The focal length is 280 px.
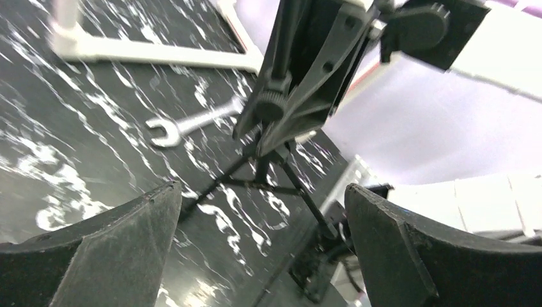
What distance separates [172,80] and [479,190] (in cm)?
46.8

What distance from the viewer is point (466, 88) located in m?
0.51

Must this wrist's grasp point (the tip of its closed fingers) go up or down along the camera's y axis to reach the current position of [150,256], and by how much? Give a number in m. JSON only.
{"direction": "down", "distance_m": 0.023}

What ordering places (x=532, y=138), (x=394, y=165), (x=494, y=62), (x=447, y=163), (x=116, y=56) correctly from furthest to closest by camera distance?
(x=394, y=165) → (x=447, y=163) → (x=532, y=138) → (x=116, y=56) → (x=494, y=62)

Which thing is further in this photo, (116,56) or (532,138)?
(532,138)

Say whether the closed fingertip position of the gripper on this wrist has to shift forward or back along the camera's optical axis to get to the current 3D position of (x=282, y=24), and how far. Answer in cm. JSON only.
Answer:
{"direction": "forward", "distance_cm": 5.6}

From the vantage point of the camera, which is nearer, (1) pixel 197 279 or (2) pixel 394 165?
(1) pixel 197 279

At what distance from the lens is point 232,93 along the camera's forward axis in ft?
1.80

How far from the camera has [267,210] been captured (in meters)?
0.45

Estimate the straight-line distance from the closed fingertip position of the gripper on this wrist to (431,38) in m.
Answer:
0.21

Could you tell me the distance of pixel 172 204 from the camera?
137 mm

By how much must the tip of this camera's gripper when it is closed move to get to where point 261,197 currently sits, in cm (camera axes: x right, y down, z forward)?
(-0.6, 5.2, 31.0)

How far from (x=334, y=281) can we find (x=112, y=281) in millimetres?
443

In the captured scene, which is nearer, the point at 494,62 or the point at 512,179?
the point at 494,62

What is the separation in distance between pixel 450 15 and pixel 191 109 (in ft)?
1.22

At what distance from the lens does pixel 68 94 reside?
0.36 metres

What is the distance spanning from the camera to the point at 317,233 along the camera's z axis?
1.578 ft

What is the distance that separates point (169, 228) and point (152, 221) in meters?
0.02

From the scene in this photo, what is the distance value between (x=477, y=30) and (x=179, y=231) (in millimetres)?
375

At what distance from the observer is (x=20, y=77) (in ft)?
1.09

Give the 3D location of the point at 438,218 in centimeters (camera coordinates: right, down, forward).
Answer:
(21.2, 7.6, 33.5)

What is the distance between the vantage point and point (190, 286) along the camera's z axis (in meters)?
0.33

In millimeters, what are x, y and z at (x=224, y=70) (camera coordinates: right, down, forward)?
(-86, -177, 569)

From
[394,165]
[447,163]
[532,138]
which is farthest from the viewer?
[394,165]

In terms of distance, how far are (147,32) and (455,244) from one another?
1.830 ft

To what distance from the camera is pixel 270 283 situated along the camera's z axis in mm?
391

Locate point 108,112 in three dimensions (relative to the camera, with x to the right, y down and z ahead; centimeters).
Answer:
(-21.6, -6.0, 37.6)
